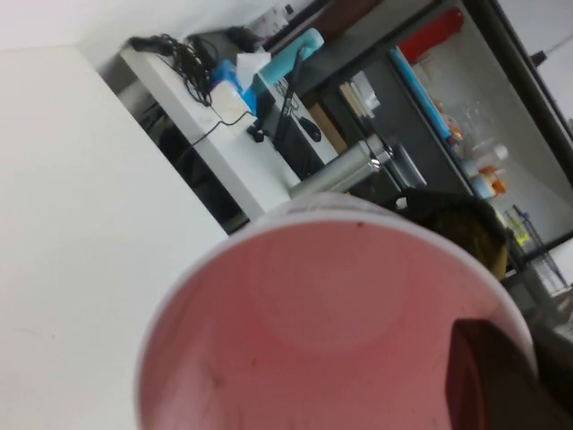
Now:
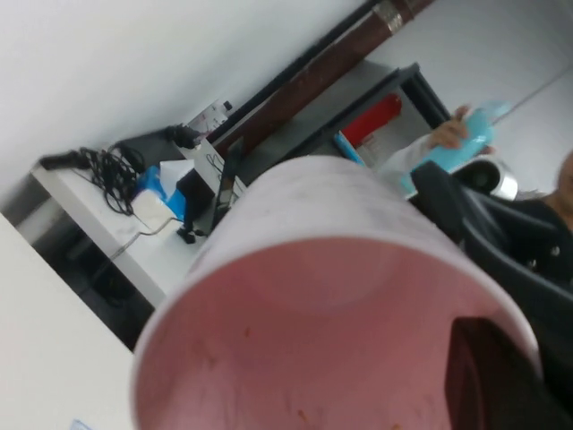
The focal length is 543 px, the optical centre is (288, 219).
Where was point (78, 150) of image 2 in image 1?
[160, 37]
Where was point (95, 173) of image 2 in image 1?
[175, 60]
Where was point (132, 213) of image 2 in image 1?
[209, 104]
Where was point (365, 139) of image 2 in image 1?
[422, 56]
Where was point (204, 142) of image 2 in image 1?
[261, 49]
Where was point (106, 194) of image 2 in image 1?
[187, 82]
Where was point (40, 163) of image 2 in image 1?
[130, 44]
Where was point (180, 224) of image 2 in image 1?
[253, 119]
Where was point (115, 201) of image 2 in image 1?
[194, 89]
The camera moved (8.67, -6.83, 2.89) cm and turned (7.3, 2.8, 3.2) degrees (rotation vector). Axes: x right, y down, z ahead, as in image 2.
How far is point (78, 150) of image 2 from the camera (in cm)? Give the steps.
Same point in image 1: (160, 37)
Lens distortion: small
Without the rotation = (160, 37) rotated by (-7.3, -2.8, -3.2) degrees = (128, 117)
Shift in x = 128 - 78 = 50 px
Pixels from centre = 128 - 288 = -160 px
Depth = (focal length * move right - pixels from centre * move ahead) / shift = (543 * 8.67 - (-160) * 2.89) / 50 = (4707.81 - (-462.4)) / 50 = 5170.21 / 50 = 103.4 cm
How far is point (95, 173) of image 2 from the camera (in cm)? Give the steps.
Same point in image 1: (175, 60)
Lens distortion: small
Without the rotation = (175, 60) rotated by (-7.3, -2.8, -3.2) degrees = (144, 138)
Shift in x = 144 - 95 = 49 px
Pixels from centre = 144 - 288 = -144 px
Depth = (focal length * move right - pixels from centre * move ahead) / shift = (543 * 8.67 - (-144) * 2.89) / 49 = (4707.81 - (-416.16)) / 49 = 5123.97 / 49 = 104.6 cm
